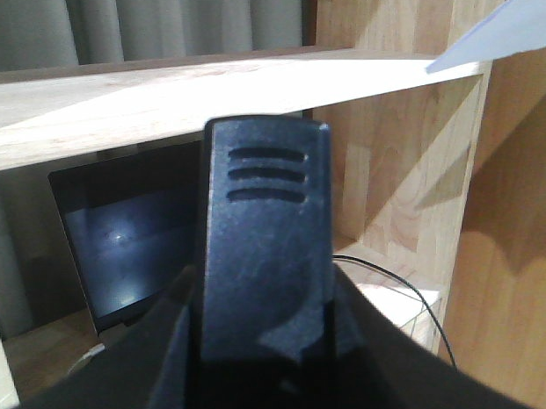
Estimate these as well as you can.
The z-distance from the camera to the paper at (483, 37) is 33cm.
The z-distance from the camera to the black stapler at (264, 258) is 10cm.
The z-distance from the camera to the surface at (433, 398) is 6cm.
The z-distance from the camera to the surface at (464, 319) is 80cm.
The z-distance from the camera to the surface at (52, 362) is 52cm.
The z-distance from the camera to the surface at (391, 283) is 68cm.
